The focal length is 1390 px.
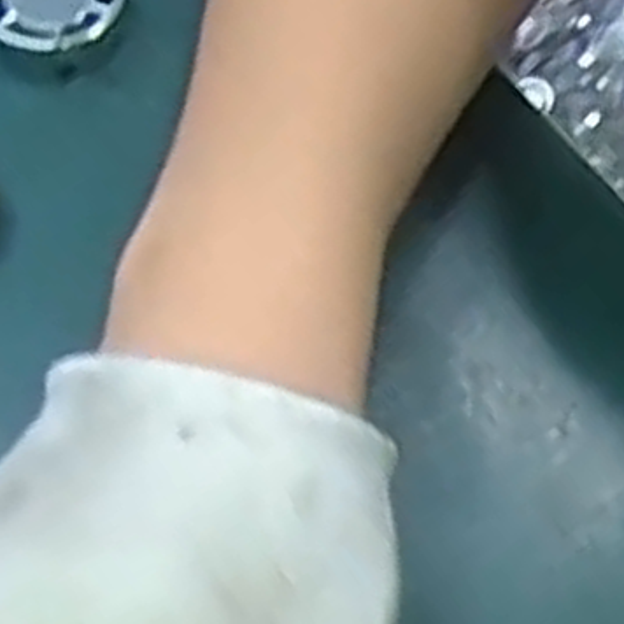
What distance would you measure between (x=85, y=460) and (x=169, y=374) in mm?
20

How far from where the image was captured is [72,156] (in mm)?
359

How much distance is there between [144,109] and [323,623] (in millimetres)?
186

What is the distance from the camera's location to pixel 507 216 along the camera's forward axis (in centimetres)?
34.7

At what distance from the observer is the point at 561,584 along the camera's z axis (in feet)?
1.00

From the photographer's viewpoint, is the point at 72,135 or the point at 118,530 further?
the point at 72,135

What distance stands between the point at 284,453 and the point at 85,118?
6.48 inches

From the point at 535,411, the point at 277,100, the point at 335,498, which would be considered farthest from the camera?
the point at 535,411

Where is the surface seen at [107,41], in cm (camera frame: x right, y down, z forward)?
(-5.4, -7.2, 37.2)

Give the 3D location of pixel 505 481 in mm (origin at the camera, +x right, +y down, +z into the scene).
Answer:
(44, 38, 310)

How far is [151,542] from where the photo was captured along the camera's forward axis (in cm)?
21.8

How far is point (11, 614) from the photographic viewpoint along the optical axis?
0.21 m

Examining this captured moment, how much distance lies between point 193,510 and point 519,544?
0.354 ft

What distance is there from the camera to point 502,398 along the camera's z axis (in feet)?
1.06

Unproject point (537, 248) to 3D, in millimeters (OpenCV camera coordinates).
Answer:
(56, -16, 345)

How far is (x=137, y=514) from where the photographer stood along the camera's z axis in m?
0.22

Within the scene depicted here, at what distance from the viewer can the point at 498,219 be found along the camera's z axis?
1.134ft

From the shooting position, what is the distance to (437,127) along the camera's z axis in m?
0.32

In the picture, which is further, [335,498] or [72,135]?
[72,135]

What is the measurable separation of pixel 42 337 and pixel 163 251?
0.09 metres

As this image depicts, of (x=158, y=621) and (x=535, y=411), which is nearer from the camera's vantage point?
(x=158, y=621)

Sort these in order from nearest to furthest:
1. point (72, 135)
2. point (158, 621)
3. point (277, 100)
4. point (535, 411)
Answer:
point (158, 621)
point (277, 100)
point (535, 411)
point (72, 135)

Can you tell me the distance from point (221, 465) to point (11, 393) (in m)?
0.14
